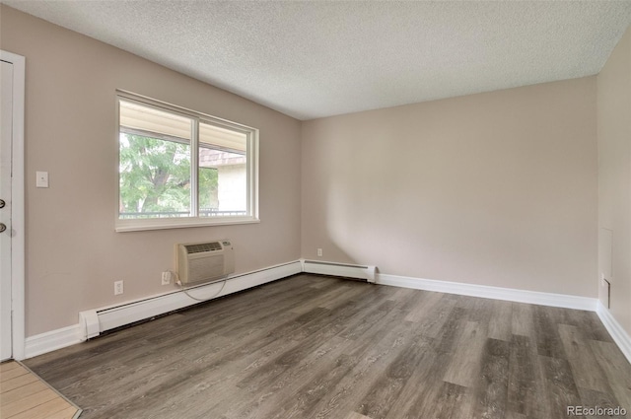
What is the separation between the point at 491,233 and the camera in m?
3.71

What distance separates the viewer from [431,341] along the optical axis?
252cm

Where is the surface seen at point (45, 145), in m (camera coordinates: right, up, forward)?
(-2.05, 0.49, 2.34)

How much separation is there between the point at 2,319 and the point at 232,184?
2474 mm

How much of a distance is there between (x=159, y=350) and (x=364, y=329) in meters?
1.68

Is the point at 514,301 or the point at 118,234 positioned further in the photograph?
the point at 514,301

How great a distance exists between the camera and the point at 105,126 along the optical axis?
2.69 m

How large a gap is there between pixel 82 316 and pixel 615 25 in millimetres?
4720

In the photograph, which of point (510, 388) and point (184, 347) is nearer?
point (510, 388)

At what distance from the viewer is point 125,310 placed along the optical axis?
277 centimetres

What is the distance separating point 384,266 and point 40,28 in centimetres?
429

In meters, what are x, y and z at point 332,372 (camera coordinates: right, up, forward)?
(0.11, -1.08, 2.05)

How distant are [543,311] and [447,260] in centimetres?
109

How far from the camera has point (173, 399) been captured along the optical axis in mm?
1749

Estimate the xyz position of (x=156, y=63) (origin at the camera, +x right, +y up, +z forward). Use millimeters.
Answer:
(-1568, 1437, 3041)

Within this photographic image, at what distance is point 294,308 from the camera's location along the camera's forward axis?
11.0ft

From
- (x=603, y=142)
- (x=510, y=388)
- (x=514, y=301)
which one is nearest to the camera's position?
(x=510, y=388)

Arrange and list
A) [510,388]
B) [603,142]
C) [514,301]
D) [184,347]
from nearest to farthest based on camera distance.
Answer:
1. [510,388]
2. [184,347]
3. [603,142]
4. [514,301]

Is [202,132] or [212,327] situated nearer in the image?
[212,327]

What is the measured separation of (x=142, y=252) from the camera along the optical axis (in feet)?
9.69

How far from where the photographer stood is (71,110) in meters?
2.48

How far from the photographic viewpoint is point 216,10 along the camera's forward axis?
2.21 m

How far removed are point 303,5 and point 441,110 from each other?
2531 mm
